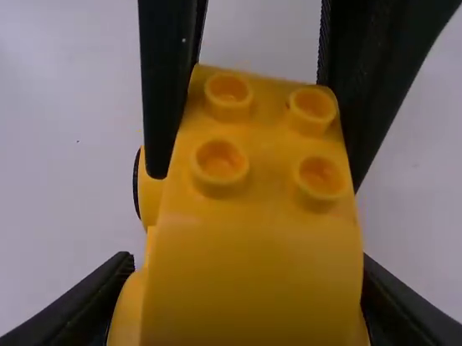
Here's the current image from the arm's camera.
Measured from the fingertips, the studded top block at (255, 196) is 2.0 inches away.
